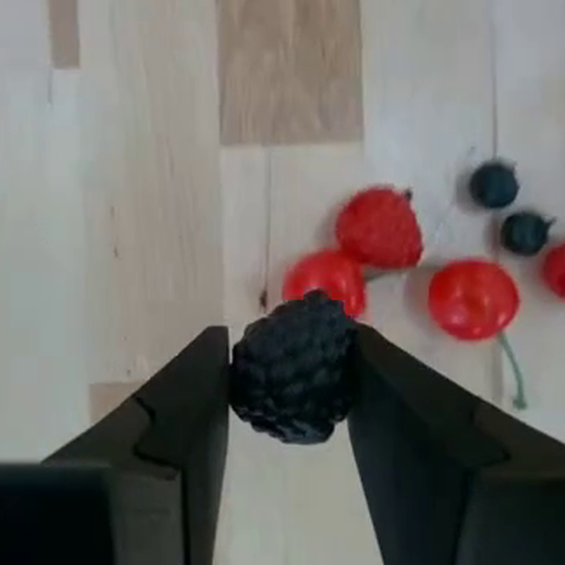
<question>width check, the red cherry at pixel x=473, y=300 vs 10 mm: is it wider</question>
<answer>yes</answer>
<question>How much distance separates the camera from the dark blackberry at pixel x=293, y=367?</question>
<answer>91 mm.</answer>
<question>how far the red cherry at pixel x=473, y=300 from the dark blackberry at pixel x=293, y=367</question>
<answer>Approximately 92 mm.</answer>
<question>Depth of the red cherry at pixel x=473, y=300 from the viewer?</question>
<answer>162 mm or so.</answer>
